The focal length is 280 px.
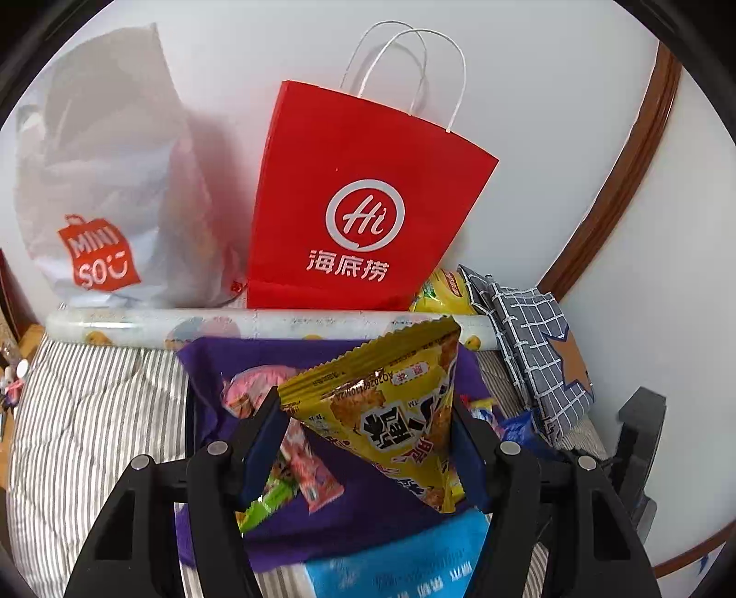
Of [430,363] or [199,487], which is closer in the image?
[199,487]

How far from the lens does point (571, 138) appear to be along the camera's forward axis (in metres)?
0.329

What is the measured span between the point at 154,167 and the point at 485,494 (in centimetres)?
27.8

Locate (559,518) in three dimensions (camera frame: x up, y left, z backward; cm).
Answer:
(-5.8, -5.7, -5.2)

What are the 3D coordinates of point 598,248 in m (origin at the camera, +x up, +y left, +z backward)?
(0.172, -0.566, -0.488)

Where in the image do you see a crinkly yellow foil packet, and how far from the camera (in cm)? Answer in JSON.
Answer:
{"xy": [392, 414], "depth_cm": 8.9}

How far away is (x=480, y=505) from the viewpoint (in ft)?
0.206

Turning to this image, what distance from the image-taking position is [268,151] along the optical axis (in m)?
0.205

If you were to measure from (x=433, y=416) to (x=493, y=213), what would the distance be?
1.537 ft

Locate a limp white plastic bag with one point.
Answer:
(101, 193)

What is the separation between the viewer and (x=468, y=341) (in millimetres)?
397

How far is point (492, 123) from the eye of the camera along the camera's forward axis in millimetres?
308

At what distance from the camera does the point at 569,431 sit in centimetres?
36.7

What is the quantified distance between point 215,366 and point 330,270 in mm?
165

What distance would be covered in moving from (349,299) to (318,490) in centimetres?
23.0

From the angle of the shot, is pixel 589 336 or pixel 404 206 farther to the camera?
pixel 589 336

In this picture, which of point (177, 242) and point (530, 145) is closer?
point (177, 242)

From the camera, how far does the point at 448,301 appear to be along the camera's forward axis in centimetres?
43.6

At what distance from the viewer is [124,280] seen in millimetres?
203
